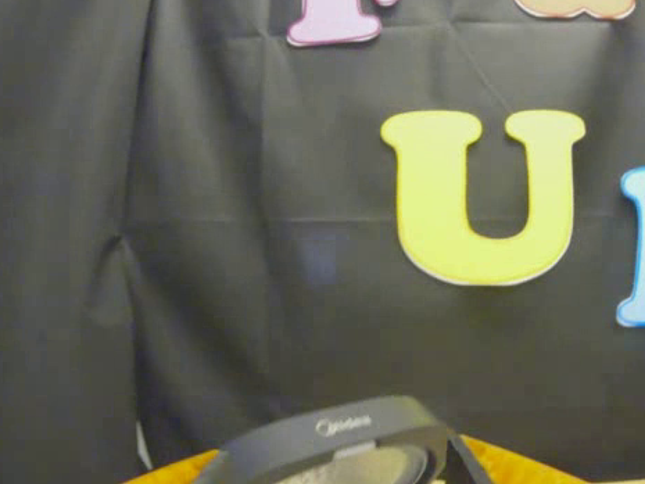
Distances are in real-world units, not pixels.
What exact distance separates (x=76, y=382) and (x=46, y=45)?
78.0cm

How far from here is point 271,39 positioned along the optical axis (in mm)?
839

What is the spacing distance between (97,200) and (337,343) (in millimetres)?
589

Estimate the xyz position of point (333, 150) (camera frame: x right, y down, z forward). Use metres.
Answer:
(0.020, -0.193, 0.805)

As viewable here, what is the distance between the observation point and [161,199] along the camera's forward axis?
905 mm

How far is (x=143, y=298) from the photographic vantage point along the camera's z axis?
0.909m

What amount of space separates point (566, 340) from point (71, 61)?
3.825 ft

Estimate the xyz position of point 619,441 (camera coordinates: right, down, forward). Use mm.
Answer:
(587, 456, 650)

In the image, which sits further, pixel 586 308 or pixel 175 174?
pixel 175 174

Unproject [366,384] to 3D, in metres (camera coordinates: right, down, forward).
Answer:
(0.084, 0.313, 0.809)

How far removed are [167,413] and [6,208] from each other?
2.011ft

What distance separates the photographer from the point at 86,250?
80.2 centimetres

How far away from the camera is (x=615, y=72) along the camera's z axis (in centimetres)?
62.4

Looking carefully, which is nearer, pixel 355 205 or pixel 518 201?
pixel 518 201

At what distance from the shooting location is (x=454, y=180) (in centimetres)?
73.2

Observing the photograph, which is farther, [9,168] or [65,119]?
[65,119]

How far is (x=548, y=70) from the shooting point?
2.195 ft

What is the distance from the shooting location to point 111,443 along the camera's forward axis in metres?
0.768

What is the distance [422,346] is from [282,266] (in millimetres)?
314

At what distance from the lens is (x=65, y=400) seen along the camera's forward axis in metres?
0.704

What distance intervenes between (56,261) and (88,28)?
0.591 meters
